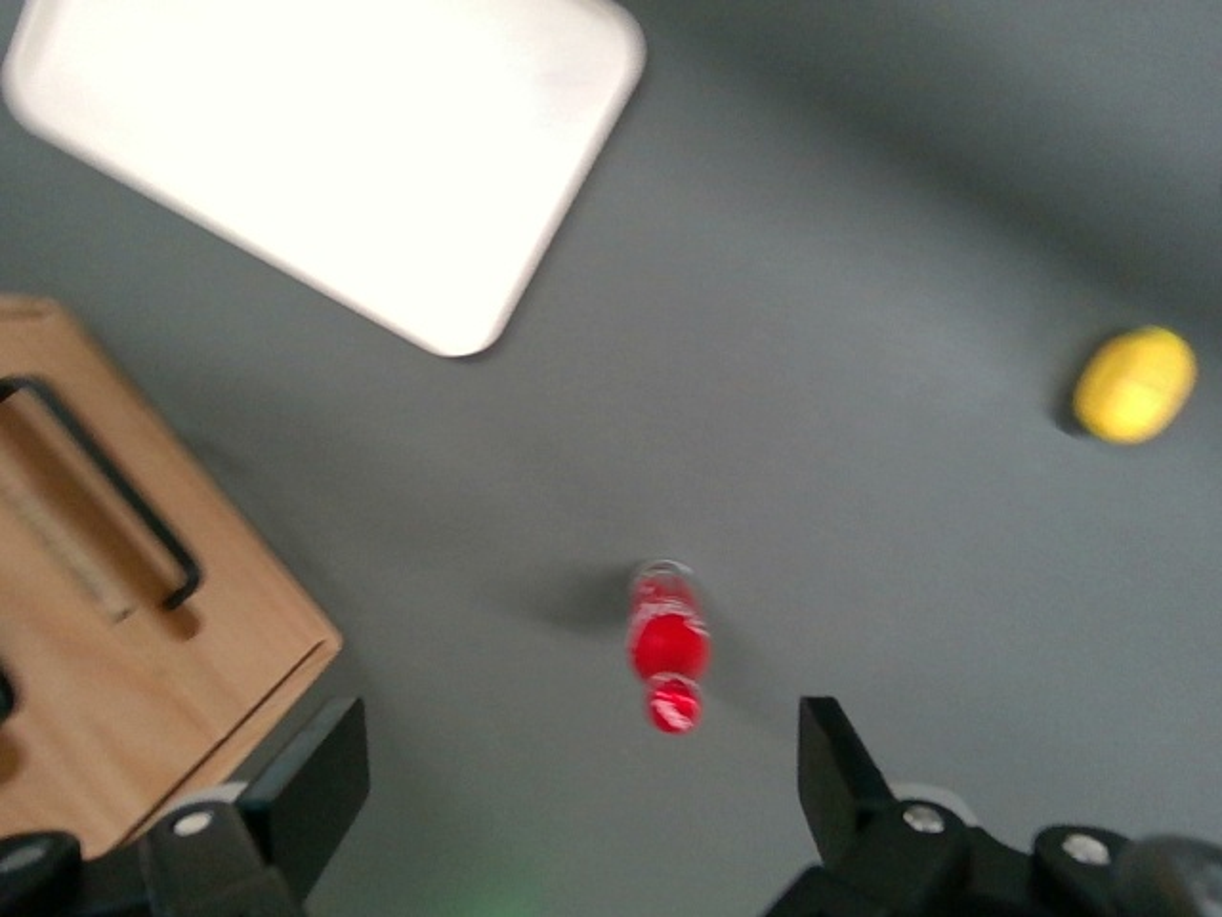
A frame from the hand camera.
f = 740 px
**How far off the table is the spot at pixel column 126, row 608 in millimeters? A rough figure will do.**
It's 158 millimeters up.

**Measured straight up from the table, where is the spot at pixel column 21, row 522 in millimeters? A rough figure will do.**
It's 174 millimeters up.

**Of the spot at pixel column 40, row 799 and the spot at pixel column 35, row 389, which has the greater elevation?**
It's the spot at pixel column 40, row 799.

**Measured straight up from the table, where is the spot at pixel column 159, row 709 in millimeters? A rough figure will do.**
It's 190 millimeters up.

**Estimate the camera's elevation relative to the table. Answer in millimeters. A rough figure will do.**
The camera is at 565 millimeters.

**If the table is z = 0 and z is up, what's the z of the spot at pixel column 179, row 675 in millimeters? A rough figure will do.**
It's 163 millimeters up.

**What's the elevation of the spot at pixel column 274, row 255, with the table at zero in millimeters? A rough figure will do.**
It's 0 millimeters up.

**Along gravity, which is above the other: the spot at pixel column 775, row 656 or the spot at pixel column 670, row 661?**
The spot at pixel column 670, row 661 is higher.

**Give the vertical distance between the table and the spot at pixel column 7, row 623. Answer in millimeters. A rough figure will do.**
Its height is 223 millimeters.

